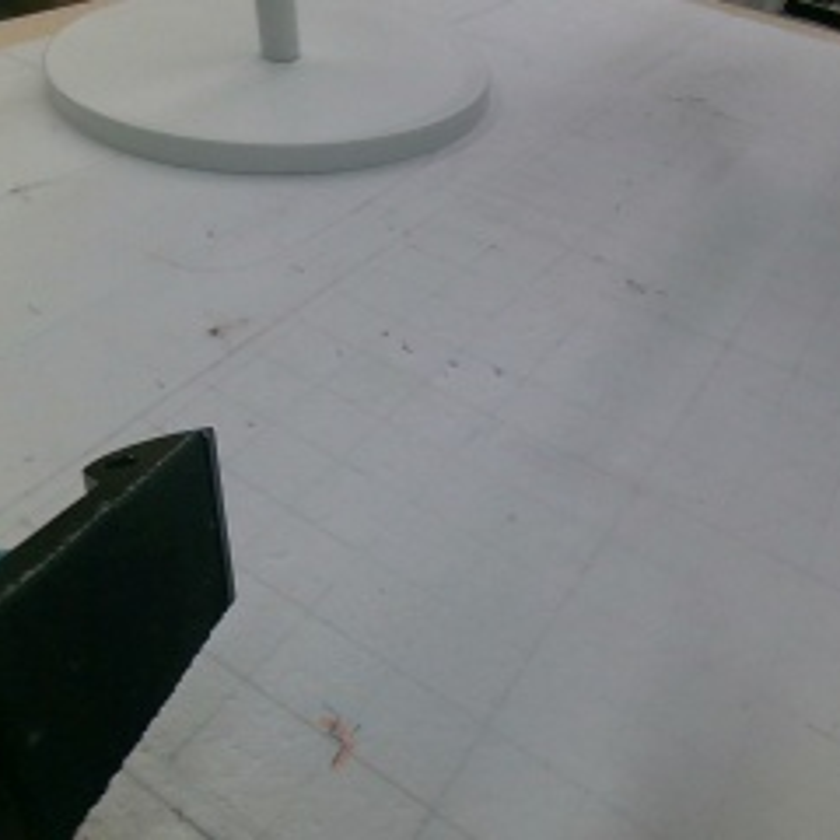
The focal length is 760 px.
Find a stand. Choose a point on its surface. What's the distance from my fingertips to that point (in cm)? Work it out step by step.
Where the fingertips would meet: pixel (579, 470), depth ≈ 11.4 cm
Stand: pixel (271, 89), depth ≈ 34.6 cm
Forward = object depth - fingertip depth = 34.6 - 11.4 = 23.2 cm
Right of the fingertips ≈ -12.1 cm
Down from the fingertips ≈ -15.9 cm
Total distance = √(forward² + right² + down²) = √(23.2² + (-12.1)² + (-15.9)²) = 30.6 cm
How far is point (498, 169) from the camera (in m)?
0.338
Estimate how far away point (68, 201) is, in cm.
28.1
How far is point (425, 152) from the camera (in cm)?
34.0
